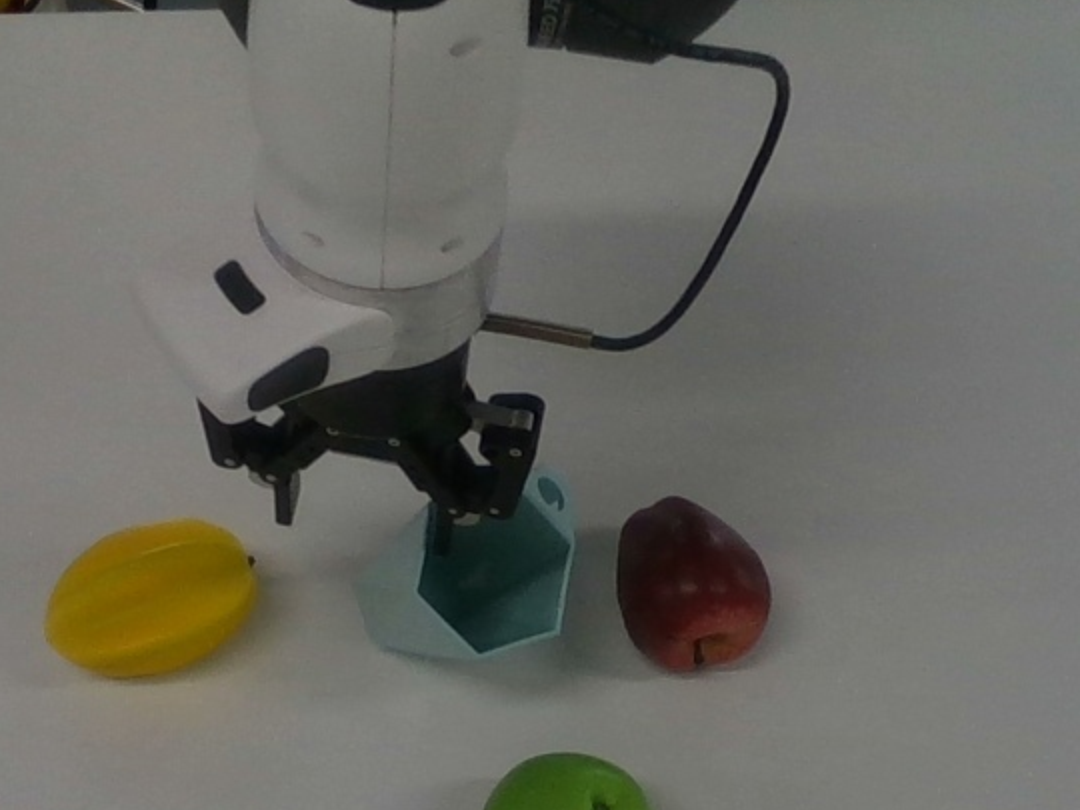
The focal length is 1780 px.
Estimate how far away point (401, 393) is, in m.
0.670
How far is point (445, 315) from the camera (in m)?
0.627
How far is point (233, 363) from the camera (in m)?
0.608
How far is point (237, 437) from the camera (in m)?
0.752
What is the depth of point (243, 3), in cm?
58.2
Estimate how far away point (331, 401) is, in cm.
67.6
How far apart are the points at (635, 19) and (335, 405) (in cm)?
17.9
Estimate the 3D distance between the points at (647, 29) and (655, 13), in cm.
0.8
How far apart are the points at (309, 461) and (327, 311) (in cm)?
14.9
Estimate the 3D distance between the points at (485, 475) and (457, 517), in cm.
2.3
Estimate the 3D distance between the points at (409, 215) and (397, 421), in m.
0.126
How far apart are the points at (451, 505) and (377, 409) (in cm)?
10.4
